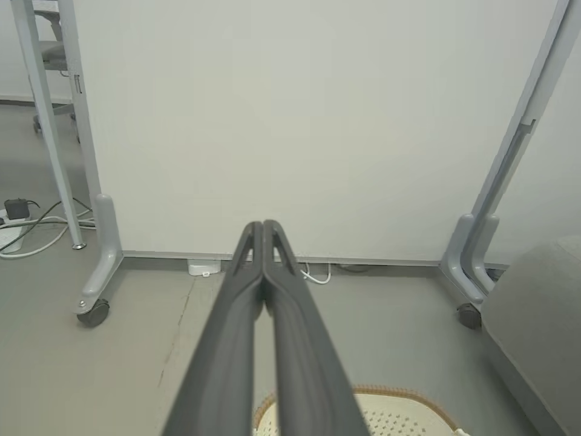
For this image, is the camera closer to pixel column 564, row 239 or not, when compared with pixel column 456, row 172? Yes.
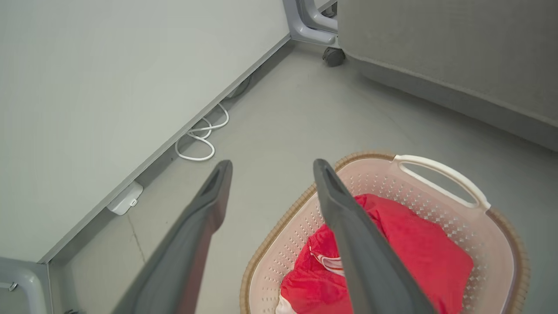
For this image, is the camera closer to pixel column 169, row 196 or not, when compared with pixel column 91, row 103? No.
